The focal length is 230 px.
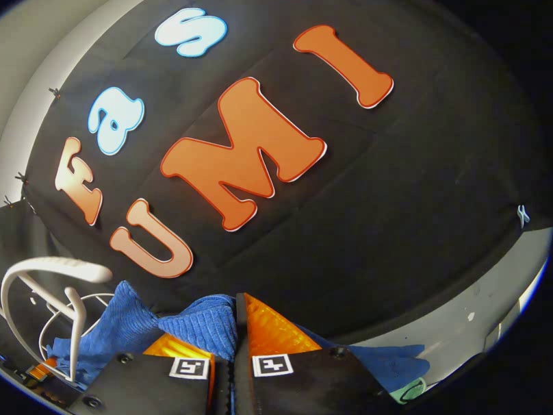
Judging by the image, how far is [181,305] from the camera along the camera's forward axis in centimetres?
76.8

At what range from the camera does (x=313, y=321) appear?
0.860 m

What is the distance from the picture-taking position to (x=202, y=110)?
1.703ft

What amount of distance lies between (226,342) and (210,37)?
75.7cm

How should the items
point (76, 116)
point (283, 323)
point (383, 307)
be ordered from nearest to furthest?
point (283, 323)
point (76, 116)
point (383, 307)

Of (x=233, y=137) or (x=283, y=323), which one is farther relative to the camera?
(x=233, y=137)

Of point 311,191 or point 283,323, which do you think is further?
point 311,191

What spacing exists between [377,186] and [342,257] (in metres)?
0.286

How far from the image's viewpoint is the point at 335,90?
0.513 meters

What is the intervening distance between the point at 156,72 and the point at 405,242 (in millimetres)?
1069

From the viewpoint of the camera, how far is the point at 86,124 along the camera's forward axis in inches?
19.57

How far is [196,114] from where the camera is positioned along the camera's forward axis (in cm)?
52.2

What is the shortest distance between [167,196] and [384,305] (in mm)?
1086

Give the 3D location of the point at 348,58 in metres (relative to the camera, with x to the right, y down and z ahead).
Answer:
(0.244, -0.475, 0.476)

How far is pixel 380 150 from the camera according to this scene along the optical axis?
0.580 metres

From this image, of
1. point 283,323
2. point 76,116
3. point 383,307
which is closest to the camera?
point 283,323

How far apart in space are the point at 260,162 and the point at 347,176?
0.251 m

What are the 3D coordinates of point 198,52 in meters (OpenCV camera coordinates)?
(-0.194, -0.520, 0.463)

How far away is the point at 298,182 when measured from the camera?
0.599 metres

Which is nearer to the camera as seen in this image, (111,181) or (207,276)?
(111,181)

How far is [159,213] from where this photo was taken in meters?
0.609

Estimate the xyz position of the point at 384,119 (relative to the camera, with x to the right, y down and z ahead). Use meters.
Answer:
(0.333, -0.280, 0.545)

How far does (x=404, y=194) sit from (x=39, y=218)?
1.487 meters
